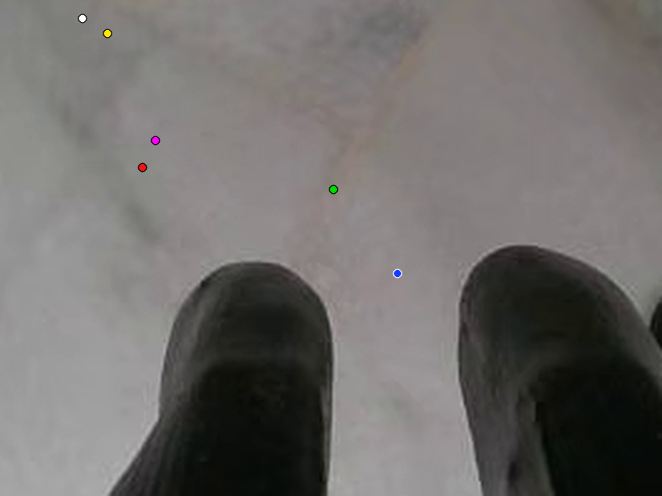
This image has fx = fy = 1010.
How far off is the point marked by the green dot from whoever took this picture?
26.5 inches

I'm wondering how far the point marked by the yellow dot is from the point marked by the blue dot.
10.3 inches

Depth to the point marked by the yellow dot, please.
27.6 inches

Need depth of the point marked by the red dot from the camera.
27.4 inches

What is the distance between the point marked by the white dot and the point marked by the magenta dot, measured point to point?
4.0 inches

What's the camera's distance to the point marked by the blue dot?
26.3 inches

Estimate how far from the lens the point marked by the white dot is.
27.8 inches

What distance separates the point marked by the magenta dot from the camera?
27.3 inches

